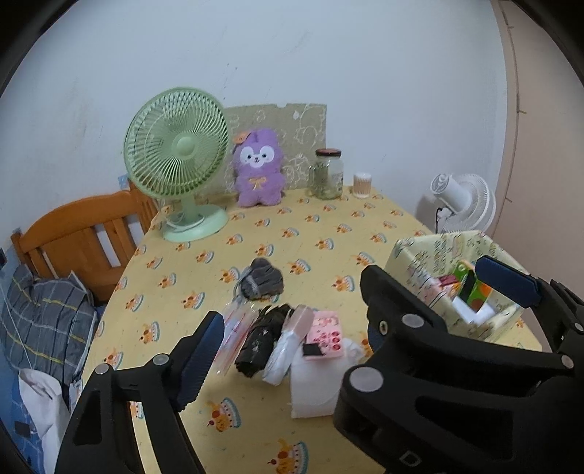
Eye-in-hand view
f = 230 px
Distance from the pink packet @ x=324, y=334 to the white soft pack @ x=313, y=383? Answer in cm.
My estimate is 5.9 centimetres.

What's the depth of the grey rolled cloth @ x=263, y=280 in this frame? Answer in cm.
30.7 centimetres or so.

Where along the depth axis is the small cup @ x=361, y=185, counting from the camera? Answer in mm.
It's 621 millimetres away.

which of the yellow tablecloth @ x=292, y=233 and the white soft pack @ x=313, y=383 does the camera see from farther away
the yellow tablecloth

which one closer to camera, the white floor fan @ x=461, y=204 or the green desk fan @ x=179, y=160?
The green desk fan, by the look of it.

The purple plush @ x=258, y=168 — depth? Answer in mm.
Roughly 548 millimetres from the viewpoint.

